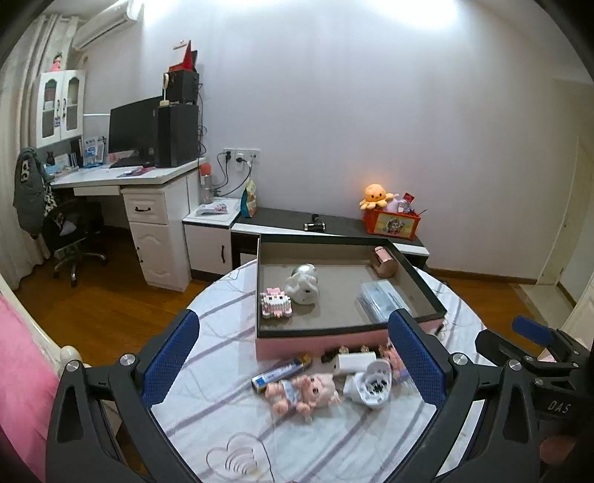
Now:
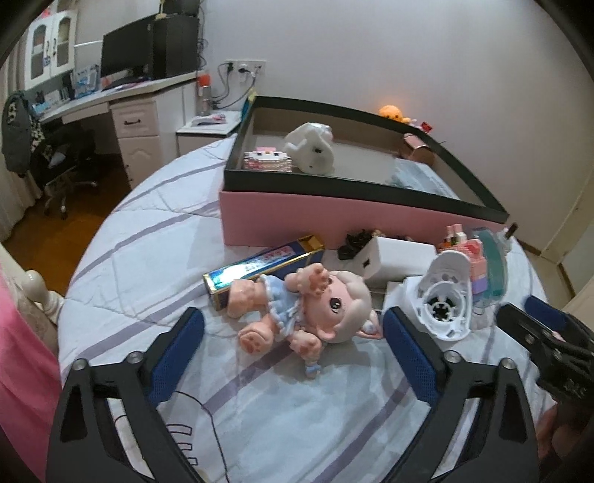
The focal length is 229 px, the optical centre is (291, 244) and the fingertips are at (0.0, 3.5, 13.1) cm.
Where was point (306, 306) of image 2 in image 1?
[302, 392]
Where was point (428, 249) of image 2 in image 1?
[371, 355]
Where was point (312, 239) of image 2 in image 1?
[305, 356]
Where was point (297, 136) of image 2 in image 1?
[293, 281]
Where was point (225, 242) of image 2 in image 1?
[257, 359]
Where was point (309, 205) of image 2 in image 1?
[302, 341]
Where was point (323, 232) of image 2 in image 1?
[311, 351]
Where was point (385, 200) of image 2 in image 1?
[346, 332]
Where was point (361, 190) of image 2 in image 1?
[331, 331]
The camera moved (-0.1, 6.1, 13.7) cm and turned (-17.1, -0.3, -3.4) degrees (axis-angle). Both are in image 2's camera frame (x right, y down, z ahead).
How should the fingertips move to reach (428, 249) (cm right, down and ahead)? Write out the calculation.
In image 1: (371, 355)
Lens distortion: too large to triangulate
Depth ~ 13.6 cm
Right of the camera ~ 9.4 cm
Down from the camera ~ 0.3 cm
From the fingertips = (right, down, depth) - fingertips = (9.4, 0.3, 13.6) - (0.0, 3.5, 13.1) = (9.4, -3.2, 0.5) cm
Between the fingers? no
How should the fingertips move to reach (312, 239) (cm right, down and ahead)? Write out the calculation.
In image 1: (305, 356)
Lens distortion: too large to triangulate
Depth ~ 15.2 cm
Right of the camera = (x - centre x) * depth / focal length = (312 - 291) * 15.2 / 229 = 1.4 cm
Down from the camera = (y - centre y) * depth / focal length = (239 - 244) * 15.2 / 229 = -0.3 cm
From the fingertips = (right, down, depth) - fingertips = (1.4, -0.3, 15.2) - (0.0, 3.5, 13.1) = (1.4, -3.8, 2.1) cm
Between the fingers? no
